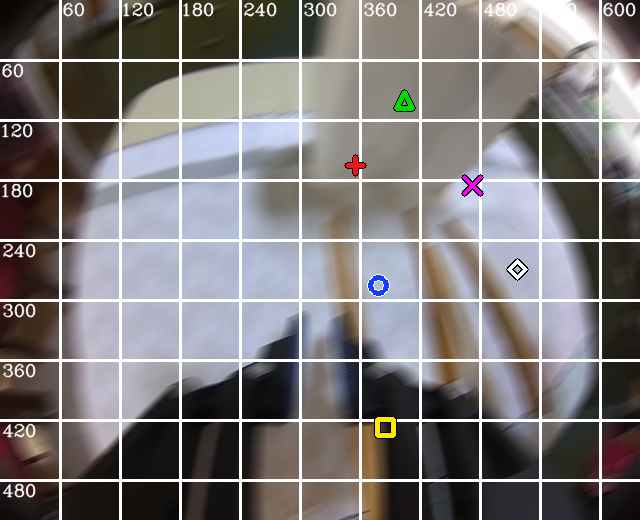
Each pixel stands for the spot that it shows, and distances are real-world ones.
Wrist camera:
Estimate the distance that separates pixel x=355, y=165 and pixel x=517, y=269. Approx. 19.4cm
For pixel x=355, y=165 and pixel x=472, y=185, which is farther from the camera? Pixel x=472, y=185
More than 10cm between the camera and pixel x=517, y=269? Yes
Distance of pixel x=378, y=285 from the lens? Approx. 16.4cm
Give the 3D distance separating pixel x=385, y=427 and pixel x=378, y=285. Approx. 11.3cm
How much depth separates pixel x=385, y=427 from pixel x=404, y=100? Approx. 5.2cm
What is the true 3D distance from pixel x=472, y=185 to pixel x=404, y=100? Approx. 16.0cm
